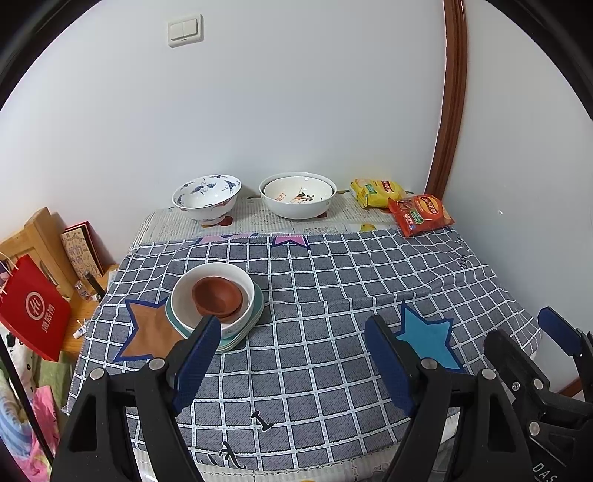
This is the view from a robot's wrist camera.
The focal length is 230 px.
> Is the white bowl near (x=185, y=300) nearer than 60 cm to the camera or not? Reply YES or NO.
YES
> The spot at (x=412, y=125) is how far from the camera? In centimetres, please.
58.2
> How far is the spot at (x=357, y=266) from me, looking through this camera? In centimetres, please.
44.5
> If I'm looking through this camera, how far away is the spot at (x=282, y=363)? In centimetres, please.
30.0
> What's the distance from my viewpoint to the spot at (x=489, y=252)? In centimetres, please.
52.7
